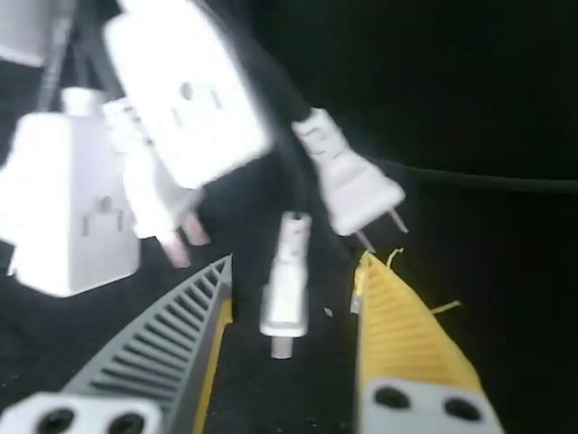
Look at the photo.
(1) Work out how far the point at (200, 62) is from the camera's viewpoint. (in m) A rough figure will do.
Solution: 0.11 meters
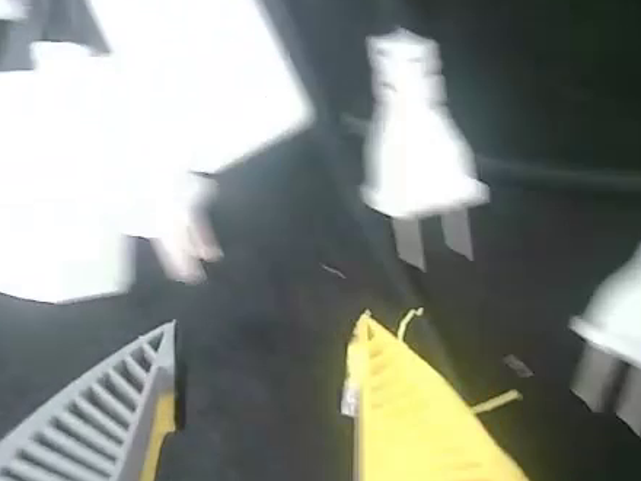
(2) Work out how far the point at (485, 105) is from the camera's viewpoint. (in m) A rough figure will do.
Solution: 0.17 meters
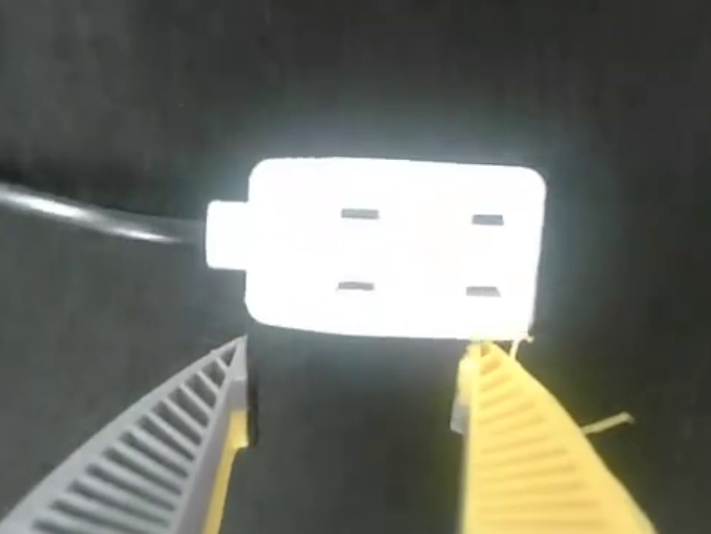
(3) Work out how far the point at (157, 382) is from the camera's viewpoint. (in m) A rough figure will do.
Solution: 0.15 meters
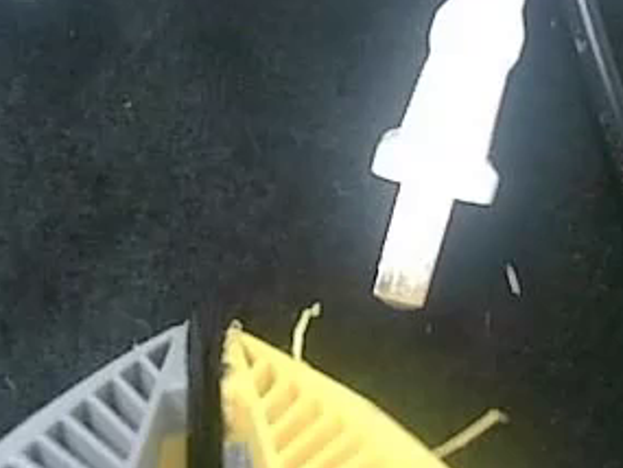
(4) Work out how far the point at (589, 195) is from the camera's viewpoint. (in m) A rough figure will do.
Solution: 0.14 meters
